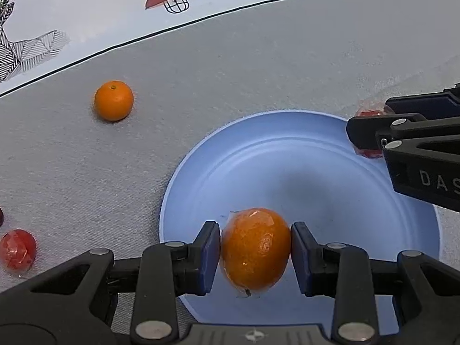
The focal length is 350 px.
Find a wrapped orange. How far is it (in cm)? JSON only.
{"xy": [255, 248], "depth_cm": 14.0}
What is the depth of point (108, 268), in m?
0.09
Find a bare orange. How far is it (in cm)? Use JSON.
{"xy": [114, 100], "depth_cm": 29.7}
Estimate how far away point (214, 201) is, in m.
0.26
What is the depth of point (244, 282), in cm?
14.1
